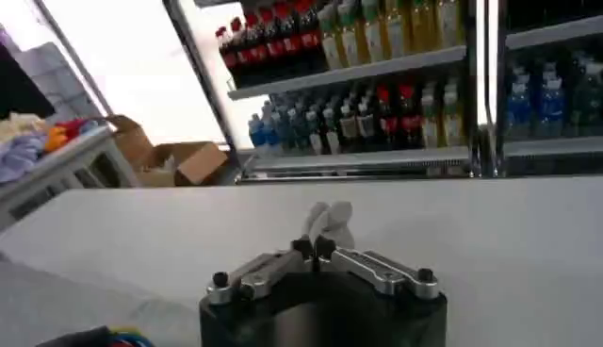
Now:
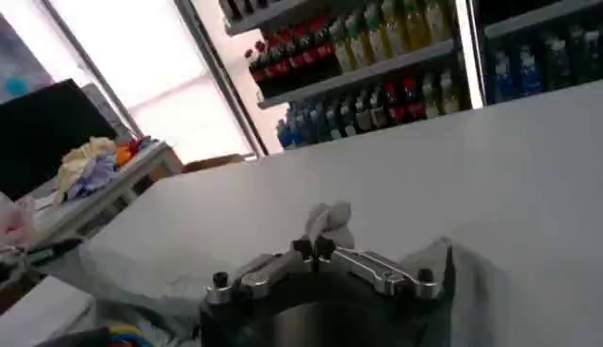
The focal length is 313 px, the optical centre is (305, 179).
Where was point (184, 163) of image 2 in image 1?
[153, 144]
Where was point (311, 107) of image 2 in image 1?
[290, 105]
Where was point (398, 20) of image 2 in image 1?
[402, 12]
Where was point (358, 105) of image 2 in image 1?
[344, 109]
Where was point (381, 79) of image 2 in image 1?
[374, 81]
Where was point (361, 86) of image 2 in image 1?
[350, 86]
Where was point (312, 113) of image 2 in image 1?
[290, 112]
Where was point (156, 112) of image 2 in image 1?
[125, 84]
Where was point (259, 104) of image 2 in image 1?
[230, 93]
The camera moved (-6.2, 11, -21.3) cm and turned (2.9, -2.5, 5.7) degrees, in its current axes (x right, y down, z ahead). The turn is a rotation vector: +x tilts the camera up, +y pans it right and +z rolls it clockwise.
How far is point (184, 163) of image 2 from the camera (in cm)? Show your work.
Same point in image 1: (153, 144)
Lens distortion: small
Without the rotation = (153, 144) rotated by (-2.9, 2.5, -5.7) degrees = (168, 175)
Parallax in x = 168 - 184 = -16 px
Pixels from centre = 168 - 305 = -137 px
Depth = (focal length · move right - pixels from centre · move ahead) / parallax = (313 · (-6.2) - (-137) · (-21.3)) / (-16) = (-1940.6 - 2918.1) / (-16) = -4858.7 / (-16) = 303.7 cm
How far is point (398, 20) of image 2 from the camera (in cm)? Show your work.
Same point in image 1: (402, 12)
Lens distortion: small
Without the rotation = (402, 12) rotated by (-2.9, 2.5, -5.7) degrees = (398, 21)
Parallax in y = 21 - 20 = 1 px, too small to triangulate
Estimated depth ≈ 114.5 cm
